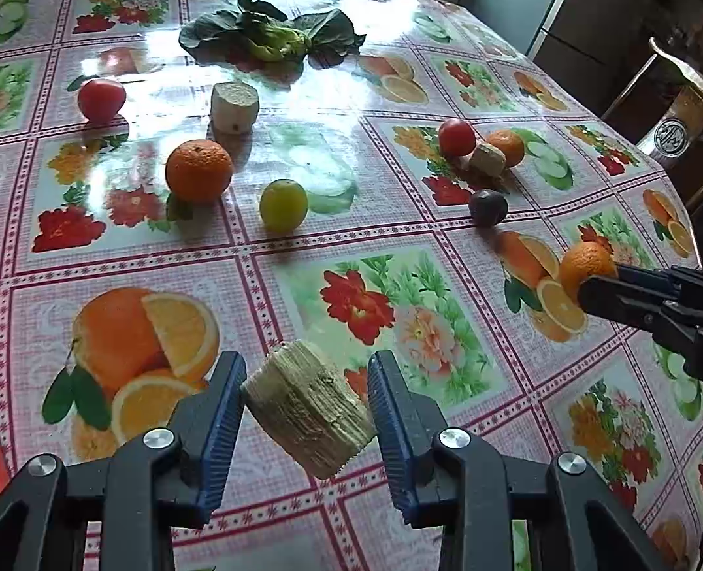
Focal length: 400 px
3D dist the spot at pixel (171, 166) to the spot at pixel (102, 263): 2.4 in
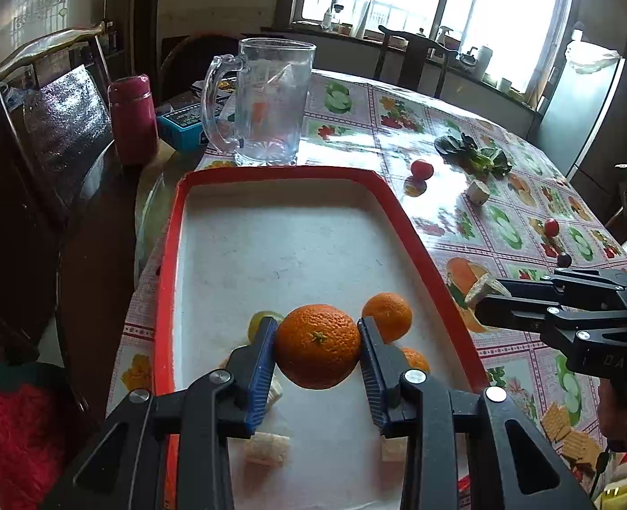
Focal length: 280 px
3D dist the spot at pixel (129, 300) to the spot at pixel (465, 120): 27.0 in
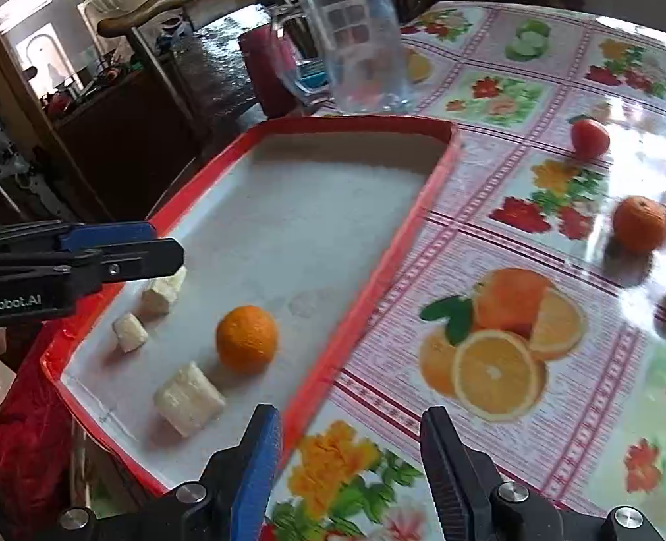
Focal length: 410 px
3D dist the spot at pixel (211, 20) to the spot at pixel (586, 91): 28.1 in
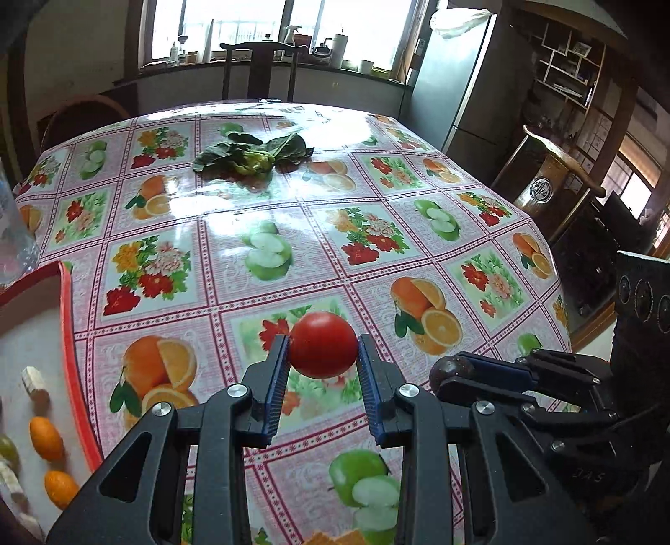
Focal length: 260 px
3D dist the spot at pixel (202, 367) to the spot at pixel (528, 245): 18.4 in
